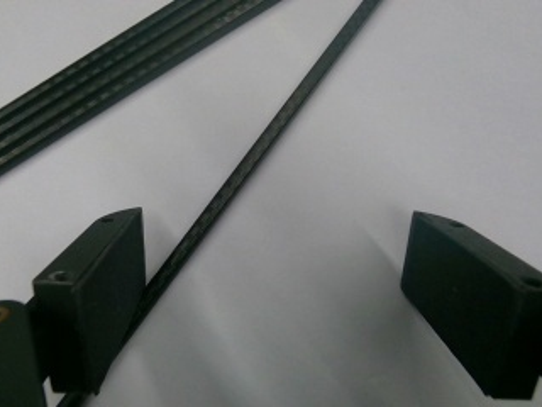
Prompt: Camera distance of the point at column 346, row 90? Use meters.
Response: 0.131 meters.

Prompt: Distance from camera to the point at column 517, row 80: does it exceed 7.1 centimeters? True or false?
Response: True.

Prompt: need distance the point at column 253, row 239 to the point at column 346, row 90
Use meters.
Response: 0.063 meters.

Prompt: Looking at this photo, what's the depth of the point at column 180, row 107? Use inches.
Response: 4.8 inches.

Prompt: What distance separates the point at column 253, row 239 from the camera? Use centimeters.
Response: 11.0 centimeters.

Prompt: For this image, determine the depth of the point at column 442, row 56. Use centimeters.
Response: 14.0 centimeters.

